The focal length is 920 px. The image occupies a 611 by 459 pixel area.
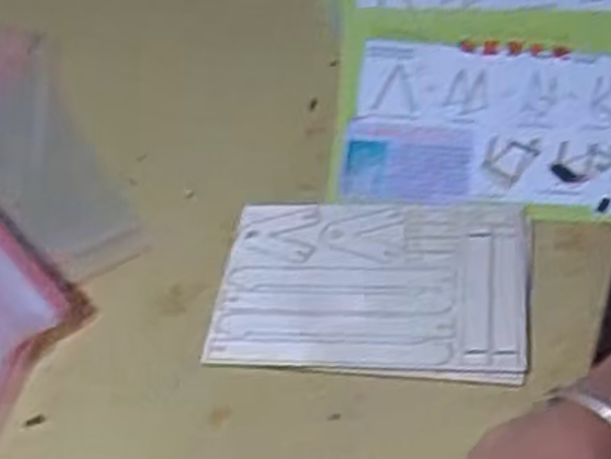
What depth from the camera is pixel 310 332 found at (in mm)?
525

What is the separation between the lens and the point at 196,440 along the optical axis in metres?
0.49

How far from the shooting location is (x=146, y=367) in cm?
53.4

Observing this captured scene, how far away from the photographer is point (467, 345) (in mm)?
500

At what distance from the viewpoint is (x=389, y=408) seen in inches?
19.13

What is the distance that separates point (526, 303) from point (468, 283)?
0.124 ft

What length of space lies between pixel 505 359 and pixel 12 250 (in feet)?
1.02

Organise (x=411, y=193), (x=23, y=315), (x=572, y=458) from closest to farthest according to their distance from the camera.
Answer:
(x=572, y=458)
(x=23, y=315)
(x=411, y=193)

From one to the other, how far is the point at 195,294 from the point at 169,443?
0.10m

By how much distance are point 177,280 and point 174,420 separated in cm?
10.4

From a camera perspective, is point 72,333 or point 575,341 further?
point 72,333

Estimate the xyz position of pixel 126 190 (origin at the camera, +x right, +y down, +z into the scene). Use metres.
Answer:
(-0.122, -0.026, 0.647)

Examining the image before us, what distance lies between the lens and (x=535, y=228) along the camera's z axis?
1.831 ft

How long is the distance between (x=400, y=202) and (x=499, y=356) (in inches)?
5.44

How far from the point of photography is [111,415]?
1.675ft

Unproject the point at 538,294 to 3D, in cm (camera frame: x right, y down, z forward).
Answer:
(13.5, 3.7, 52.2)

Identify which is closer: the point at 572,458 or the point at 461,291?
the point at 572,458

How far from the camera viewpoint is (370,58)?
62.8 centimetres

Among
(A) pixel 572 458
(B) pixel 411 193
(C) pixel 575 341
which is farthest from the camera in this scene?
(B) pixel 411 193

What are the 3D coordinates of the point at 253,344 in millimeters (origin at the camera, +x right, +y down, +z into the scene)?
(-30, 66, 525)

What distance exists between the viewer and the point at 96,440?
50.0 cm

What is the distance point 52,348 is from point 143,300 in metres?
0.06

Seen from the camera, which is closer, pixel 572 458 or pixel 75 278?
pixel 572 458
